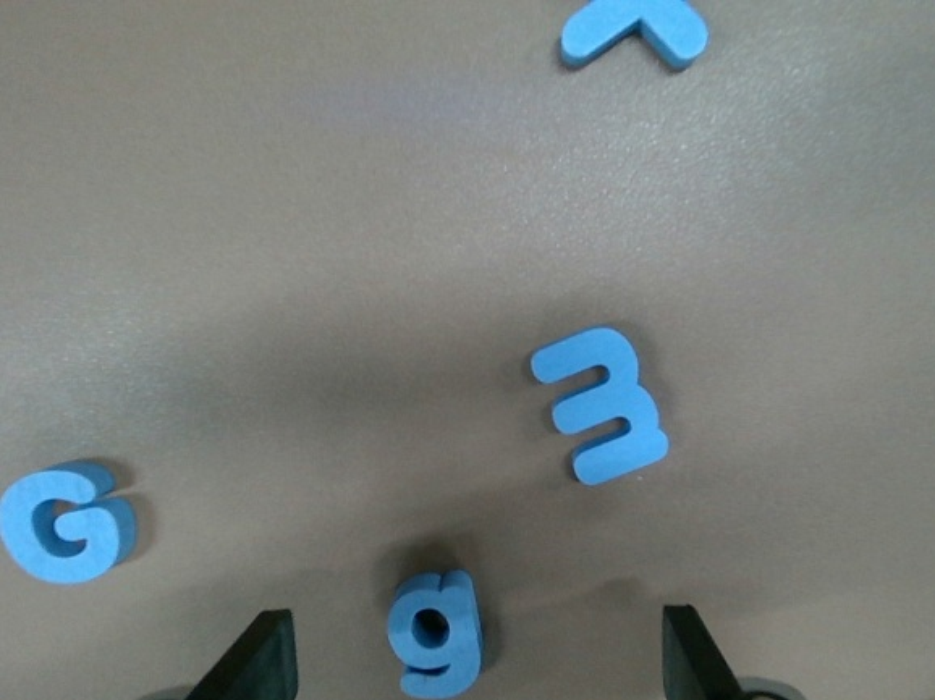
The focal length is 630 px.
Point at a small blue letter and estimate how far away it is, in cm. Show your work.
Location: (432, 618)
Edge pixels: (427, 574), (443, 698)
Apparent size = sqrt((443 - 427)^2 + (698 - 574)^2) = 125 px
Actual size ≈ 3.4 cm
Distance from the camera = focal length * actual size / apparent size = 630 * 3.4 / 125 = 17.1 cm
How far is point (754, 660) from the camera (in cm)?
17.0
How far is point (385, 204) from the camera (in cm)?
14.8
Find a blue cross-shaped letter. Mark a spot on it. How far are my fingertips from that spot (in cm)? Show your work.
Where the fingertips would meet: pixel (479, 618), depth ≈ 16.4 cm
Blue cross-shaped letter: pixel (670, 25), depth ≈ 13.2 cm
Ahead = object depth - fingertip depth = 13.2 - 16.4 = -3.2 cm
Right of the fingertips ≈ 4.3 cm
Down from the fingertips ≈ -13.7 cm
Straight-line distance = sqrt(ahead^2 + right^2 + down^2) = sqrt((-3.2)^2 + 4.3^2 + (-13.7)^2) = 14.7 cm
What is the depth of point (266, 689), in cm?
13.2
